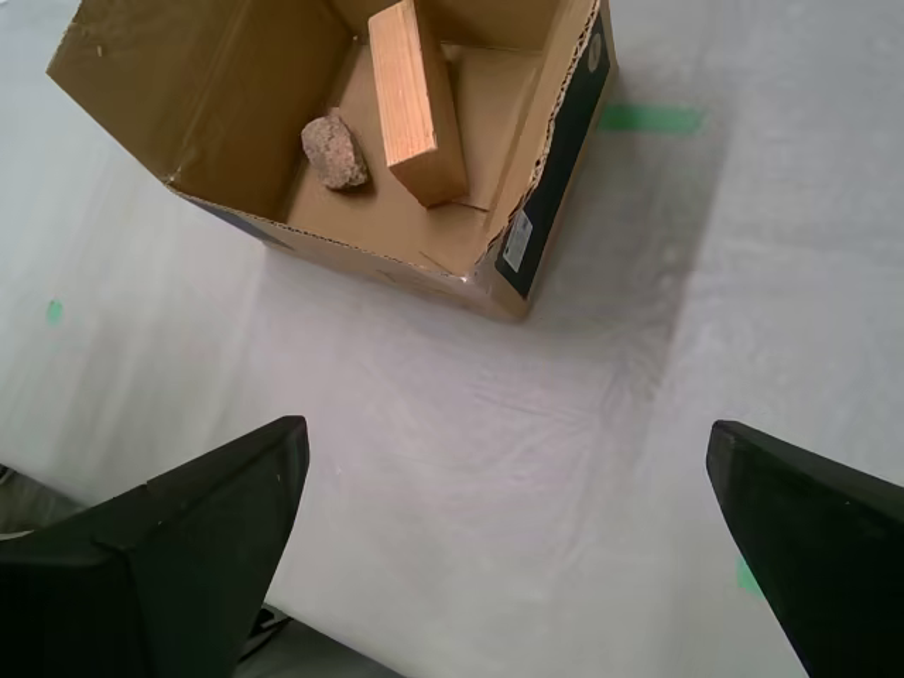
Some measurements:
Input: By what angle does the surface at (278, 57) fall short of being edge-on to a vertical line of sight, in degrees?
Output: 2 deg
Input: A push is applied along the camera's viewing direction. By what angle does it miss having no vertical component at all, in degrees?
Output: 66 deg
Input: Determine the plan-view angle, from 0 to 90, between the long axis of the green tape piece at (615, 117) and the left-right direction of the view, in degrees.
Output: 15 deg
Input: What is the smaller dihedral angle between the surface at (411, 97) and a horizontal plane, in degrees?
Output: 3 deg
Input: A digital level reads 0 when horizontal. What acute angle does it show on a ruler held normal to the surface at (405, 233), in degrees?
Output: 88 deg
